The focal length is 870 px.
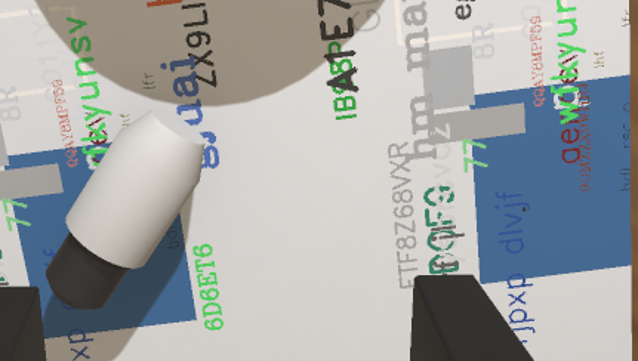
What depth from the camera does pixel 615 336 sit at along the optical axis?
0.199 meters

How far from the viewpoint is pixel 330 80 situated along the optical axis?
173 millimetres

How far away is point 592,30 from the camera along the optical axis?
17.6cm

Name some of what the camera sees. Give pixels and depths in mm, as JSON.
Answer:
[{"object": "plug", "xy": [126, 207], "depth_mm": 158}]

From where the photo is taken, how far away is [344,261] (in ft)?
0.611

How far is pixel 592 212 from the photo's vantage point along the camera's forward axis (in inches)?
7.42

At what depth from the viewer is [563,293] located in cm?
19.4
